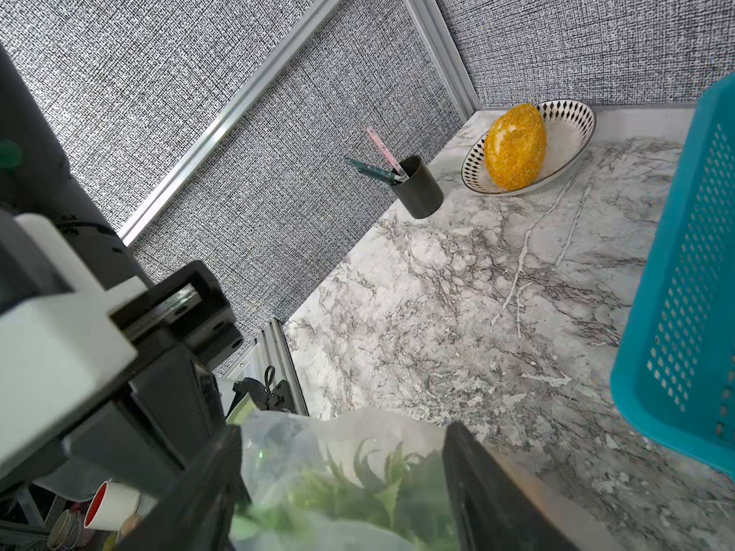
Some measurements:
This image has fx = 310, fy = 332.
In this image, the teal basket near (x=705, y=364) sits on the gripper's right.
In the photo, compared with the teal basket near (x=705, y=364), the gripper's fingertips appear lower.
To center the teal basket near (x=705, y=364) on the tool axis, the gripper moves 0.32 m right and 0.11 m down.
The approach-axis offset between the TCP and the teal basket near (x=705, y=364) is 0.15 m.
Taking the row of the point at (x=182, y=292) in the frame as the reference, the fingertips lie below it.
